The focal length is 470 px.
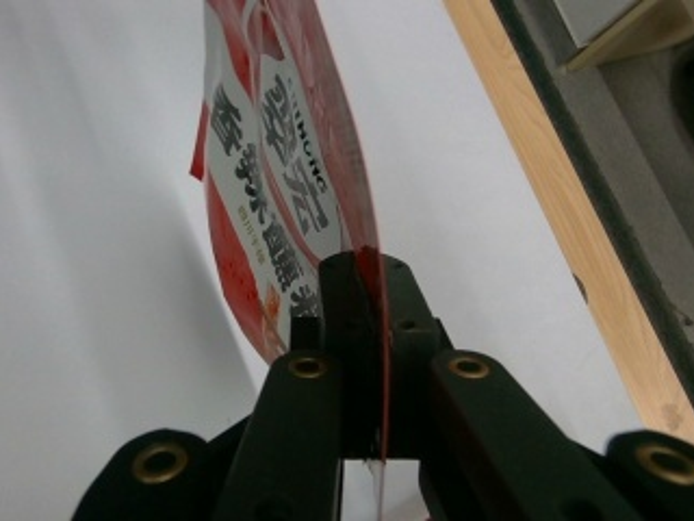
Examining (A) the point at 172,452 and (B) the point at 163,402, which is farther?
(B) the point at 163,402

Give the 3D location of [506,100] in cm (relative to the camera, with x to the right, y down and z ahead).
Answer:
(16.4, -16.5, 49.7)

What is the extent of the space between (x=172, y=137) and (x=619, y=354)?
0.44 metres

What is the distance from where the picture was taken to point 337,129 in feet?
0.31

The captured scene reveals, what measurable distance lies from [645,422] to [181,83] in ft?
1.65

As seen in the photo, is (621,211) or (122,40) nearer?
(122,40)

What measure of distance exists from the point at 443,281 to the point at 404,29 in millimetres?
244

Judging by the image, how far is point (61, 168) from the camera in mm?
305

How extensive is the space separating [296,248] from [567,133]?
1.45 meters

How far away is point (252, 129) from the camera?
154mm

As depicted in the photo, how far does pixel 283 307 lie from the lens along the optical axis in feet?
0.56

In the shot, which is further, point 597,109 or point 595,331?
point 597,109

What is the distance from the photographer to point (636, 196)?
1.42 meters

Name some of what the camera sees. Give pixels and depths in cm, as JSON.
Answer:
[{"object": "pouch", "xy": [278, 163], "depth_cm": 14.0}]

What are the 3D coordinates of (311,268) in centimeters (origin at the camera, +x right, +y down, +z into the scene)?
(-1.1, 0.2, 13.8)

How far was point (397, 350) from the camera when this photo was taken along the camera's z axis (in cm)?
7.9

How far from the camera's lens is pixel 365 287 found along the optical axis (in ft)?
0.30

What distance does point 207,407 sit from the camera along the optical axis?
0.30 meters
